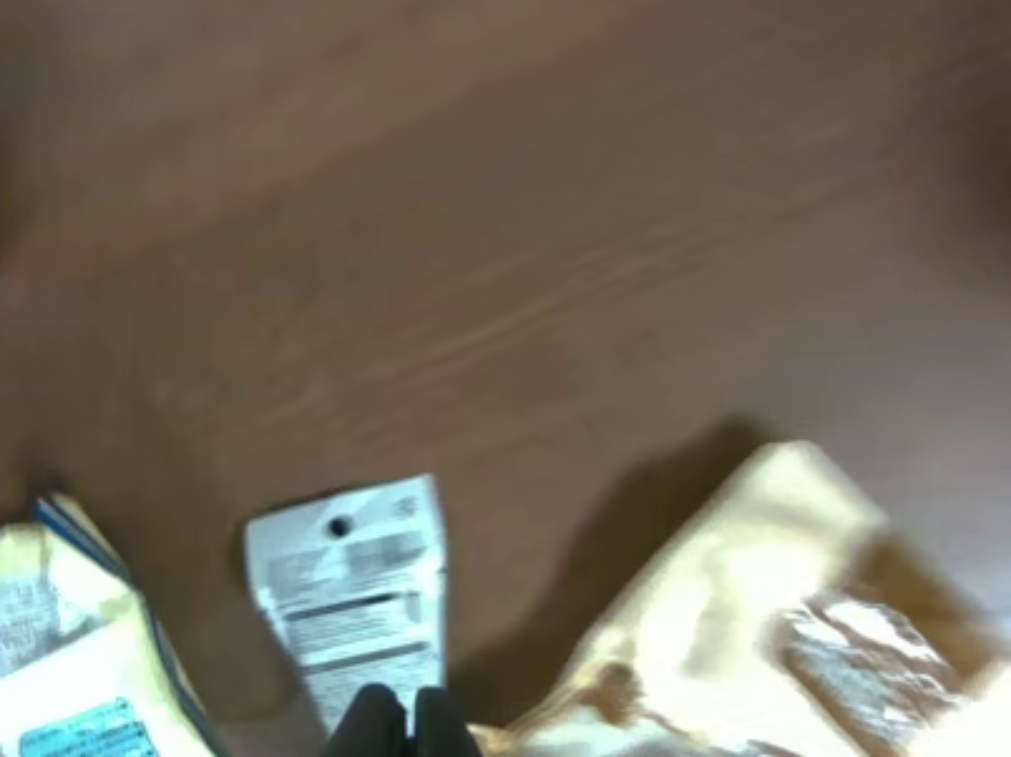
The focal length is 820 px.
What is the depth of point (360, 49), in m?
0.34
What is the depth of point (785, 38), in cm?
30.7
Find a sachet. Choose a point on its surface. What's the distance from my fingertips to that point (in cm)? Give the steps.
Where the fingertips would meet: pixel (398, 727), depth ≈ 9.5 cm
Sachet: pixel (353, 582), depth ≈ 32.6 cm
Forward = object depth − fingertip depth = 32.6 − 9.5 = 23.1 cm
Right of the fingertips ≈ -1.8 cm
Down from the fingertips ≈ 2.7 cm
Straight-line distance = √(forward² + right² + down²) = √(23.1² + (-1.8)² + 2.7²) = 23.3 cm
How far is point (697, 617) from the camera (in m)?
0.29
